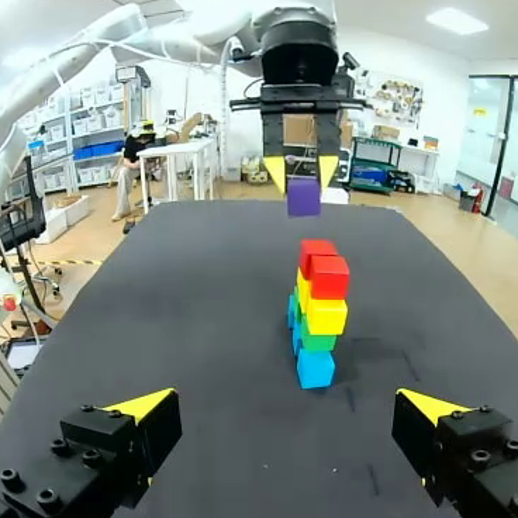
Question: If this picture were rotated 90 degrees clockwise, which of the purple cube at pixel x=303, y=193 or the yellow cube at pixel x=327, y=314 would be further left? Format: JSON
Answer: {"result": "the yellow cube"}

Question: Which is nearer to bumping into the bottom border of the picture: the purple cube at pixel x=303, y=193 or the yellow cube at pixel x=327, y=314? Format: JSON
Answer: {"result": "the yellow cube"}

